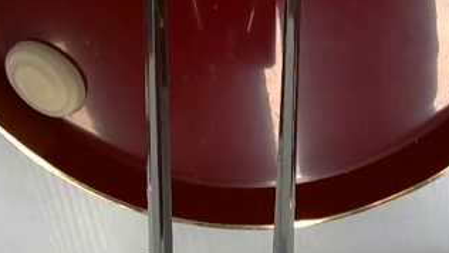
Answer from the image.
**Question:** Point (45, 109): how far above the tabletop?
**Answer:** approximately 1.5 cm

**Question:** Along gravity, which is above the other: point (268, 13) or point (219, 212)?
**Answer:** point (219, 212)

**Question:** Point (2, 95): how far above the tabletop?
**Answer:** approximately 1.7 cm

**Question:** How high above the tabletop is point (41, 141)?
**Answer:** approximately 2.0 cm

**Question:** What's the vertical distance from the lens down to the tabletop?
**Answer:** approximately 26.0 cm

